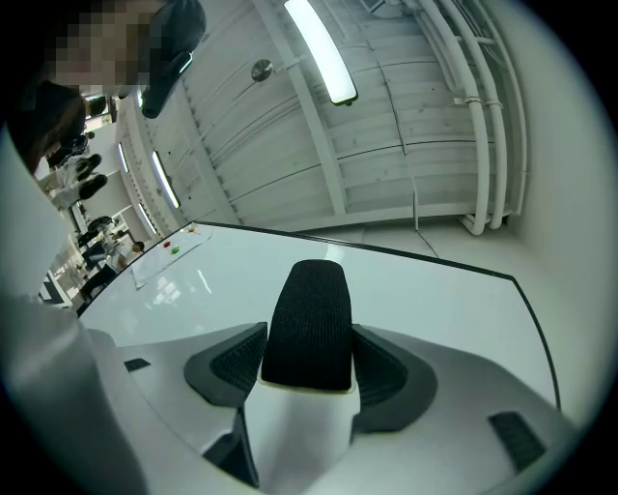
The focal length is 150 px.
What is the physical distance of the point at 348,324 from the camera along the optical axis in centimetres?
10.1

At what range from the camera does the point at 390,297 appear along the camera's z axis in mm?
228

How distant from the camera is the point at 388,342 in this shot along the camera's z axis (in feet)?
0.229

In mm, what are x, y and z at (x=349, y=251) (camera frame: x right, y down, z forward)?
(94, 2, 336)

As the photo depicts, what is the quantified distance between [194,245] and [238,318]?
1.120ft

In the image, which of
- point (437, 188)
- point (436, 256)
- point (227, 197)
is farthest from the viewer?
point (227, 197)

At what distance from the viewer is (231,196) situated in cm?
201.4

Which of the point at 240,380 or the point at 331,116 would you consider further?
the point at 331,116

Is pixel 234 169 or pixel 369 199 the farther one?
pixel 234 169

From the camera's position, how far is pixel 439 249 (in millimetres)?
839

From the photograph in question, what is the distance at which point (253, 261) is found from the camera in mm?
322

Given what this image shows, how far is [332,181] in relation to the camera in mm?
1207

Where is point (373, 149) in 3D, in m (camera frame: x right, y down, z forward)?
(0.569, -0.904, 1.080)

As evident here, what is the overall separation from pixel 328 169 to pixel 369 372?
134.8 cm

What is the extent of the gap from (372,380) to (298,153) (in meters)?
1.671

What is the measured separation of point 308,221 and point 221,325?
141.8cm

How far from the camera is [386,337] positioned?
0.076 metres
